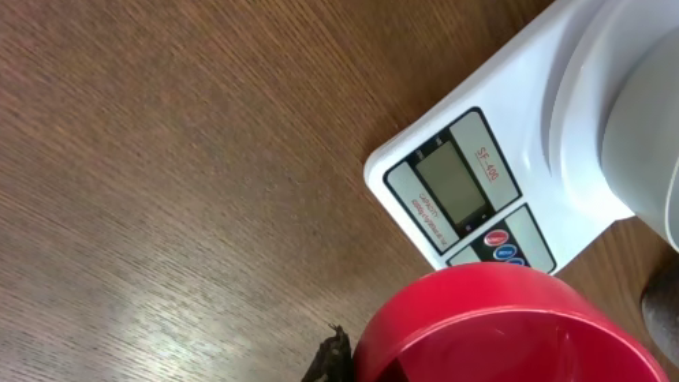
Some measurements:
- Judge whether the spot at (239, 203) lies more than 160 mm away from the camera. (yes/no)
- Yes
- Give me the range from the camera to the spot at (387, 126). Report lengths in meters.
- About 0.215 m
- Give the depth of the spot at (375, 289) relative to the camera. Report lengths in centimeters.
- About 25.6 cm
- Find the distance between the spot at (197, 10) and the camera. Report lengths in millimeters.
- About 167 mm
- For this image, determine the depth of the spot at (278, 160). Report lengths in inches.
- About 7.9 in
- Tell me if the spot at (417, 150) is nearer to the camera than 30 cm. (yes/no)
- Yes
